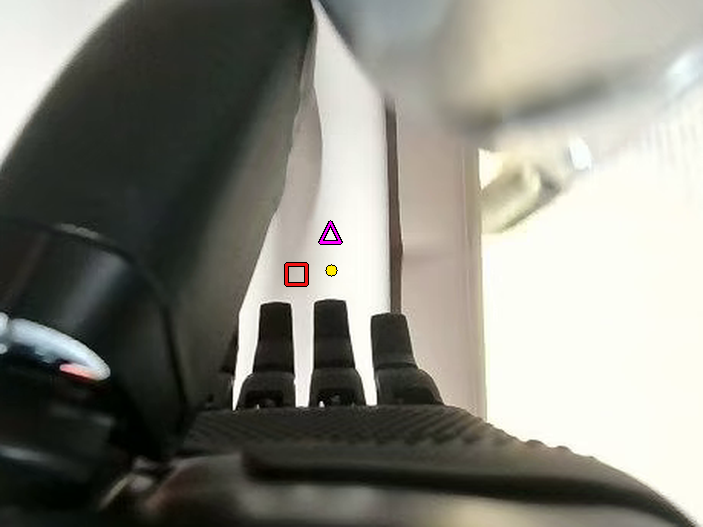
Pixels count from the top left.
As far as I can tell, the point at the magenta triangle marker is 37.1 centimeters from the camera.
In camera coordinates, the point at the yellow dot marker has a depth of 37.7 centimeters.
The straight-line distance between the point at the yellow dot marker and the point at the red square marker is 3.8 centimeters.
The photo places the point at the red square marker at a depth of 34.9 centimeters.
